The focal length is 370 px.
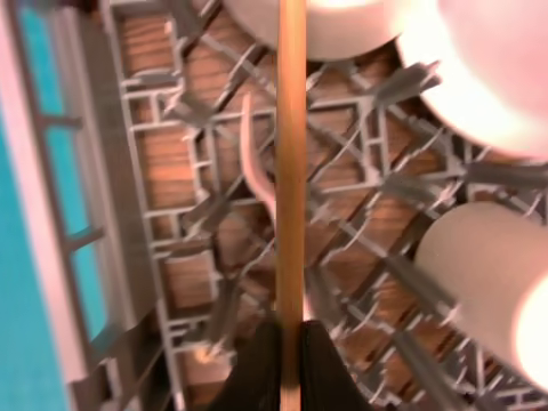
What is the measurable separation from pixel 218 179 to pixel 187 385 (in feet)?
0.470

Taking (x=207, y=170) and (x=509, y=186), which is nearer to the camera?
(x=509, y=186)

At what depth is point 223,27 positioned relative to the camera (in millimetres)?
221

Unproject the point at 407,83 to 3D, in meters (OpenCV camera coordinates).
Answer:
(0.059, -0.054, 0.160)

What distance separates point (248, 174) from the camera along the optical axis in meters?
0.189

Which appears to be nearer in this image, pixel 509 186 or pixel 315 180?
pixel 509 186

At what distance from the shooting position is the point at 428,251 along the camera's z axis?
0.201 metres

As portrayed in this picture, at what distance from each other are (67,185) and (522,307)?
0.249 meters

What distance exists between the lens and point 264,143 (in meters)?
0.225

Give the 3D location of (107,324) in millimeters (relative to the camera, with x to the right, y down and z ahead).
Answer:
(-82, 59, 187)

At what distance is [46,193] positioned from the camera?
143 mm

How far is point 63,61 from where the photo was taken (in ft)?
0.568

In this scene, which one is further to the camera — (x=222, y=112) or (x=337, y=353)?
(x=222, y=112)

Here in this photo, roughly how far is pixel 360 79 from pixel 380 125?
0.097 feet

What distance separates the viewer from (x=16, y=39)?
136 mm

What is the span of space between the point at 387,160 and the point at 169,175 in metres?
0.136

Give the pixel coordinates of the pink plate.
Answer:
[545,69]

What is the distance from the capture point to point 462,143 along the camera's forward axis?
0.722 ft
